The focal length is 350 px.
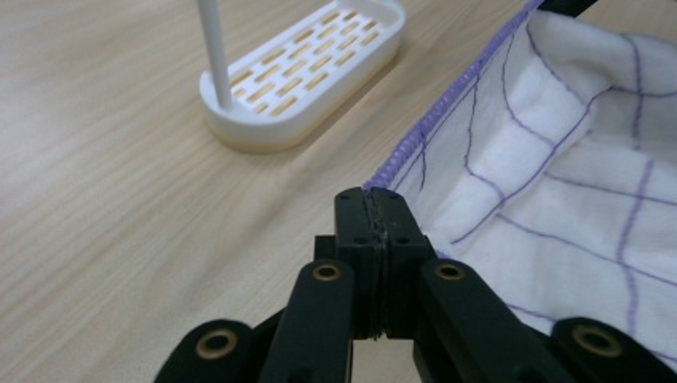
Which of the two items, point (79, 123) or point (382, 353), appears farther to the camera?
point (79, 123)

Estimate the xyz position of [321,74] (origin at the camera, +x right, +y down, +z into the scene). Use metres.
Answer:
(-0.011, -0.076, 0.223)

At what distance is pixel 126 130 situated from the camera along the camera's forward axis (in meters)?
0.199

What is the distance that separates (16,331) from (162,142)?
4.16 inches

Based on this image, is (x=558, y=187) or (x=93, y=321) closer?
(x=93, y=321)

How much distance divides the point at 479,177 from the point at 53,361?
0.215 metres

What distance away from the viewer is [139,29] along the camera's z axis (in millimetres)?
249

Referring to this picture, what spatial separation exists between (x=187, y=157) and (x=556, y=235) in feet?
0.679

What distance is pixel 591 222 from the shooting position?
0.191m

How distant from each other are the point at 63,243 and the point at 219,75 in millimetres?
106

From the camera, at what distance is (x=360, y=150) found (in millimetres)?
208

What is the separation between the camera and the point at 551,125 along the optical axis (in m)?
0.215

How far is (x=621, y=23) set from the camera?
32.2 centimetres

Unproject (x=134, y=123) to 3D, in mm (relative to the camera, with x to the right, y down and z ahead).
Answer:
(-119, -40, 202)

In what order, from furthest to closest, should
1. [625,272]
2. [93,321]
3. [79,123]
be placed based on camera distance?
[79,123] > [625,272] > [93,321]

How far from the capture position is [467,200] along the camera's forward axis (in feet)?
0.637

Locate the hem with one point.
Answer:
[415, 136]

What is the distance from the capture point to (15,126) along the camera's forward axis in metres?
0.191
